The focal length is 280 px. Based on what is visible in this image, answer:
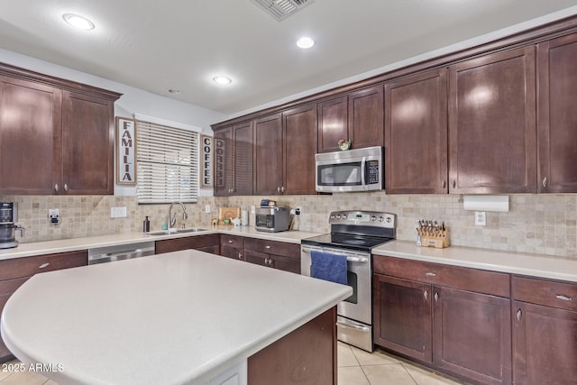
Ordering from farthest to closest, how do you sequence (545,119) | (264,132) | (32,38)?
1. (264,132)
2. (32,38)
3. (545,119)

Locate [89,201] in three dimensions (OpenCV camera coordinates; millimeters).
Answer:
(-2208, 100, 3135)

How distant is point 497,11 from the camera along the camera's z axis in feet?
6.70

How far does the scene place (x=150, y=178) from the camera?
3676mm

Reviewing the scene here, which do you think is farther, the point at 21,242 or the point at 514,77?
the point at 21,242

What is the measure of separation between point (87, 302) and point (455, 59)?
2.87m

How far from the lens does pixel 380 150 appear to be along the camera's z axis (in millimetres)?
2691

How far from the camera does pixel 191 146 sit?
4180 millimetres

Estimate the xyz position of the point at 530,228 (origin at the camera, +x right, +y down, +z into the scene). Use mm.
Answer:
(1905, 284, 2221)

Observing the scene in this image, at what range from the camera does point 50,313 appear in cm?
101

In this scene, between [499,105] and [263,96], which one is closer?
[499,105]

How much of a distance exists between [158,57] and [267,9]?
1301mm

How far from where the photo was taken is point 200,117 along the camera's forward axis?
430cm

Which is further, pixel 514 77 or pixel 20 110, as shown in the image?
pixel 20 110

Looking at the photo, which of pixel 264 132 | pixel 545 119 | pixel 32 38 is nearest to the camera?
pixel 545 119

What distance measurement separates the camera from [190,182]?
4152 mm

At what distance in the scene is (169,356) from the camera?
730mm

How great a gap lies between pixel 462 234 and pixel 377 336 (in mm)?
1179

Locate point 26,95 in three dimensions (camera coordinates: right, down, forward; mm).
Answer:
(-2353, -875, 2535)

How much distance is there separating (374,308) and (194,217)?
2.80 metres

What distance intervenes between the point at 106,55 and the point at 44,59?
69 centimetres

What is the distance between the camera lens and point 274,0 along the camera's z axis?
189 centimetres

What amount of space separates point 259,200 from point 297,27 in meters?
2.50
